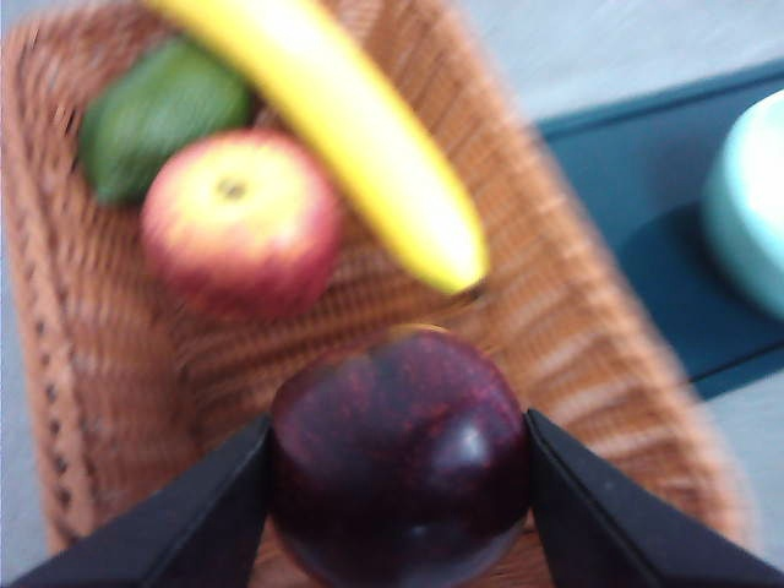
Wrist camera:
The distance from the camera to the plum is 9.3 cm.
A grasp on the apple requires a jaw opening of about 6.8 cm.
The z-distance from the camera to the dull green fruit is 21.4 cm.
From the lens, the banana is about 22.2 cm away.
